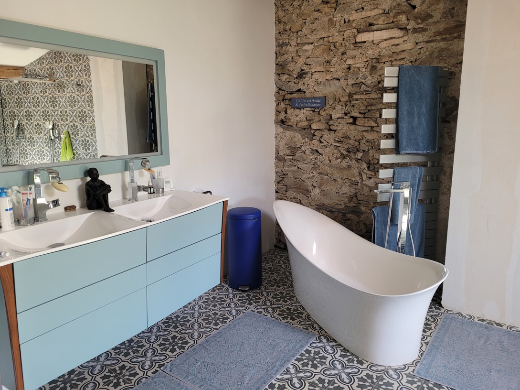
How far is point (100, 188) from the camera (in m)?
2.26
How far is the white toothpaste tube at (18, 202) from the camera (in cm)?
199.3
